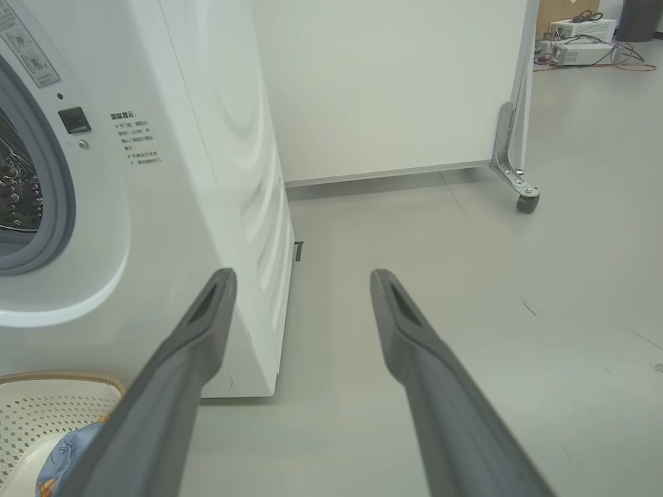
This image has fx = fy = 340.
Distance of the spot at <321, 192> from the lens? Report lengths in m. 1.264
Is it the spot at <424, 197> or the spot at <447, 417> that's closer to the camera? spot at <447, 417>
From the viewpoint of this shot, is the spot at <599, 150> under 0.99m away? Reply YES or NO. NO.
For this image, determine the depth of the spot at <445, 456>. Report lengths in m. 0.062
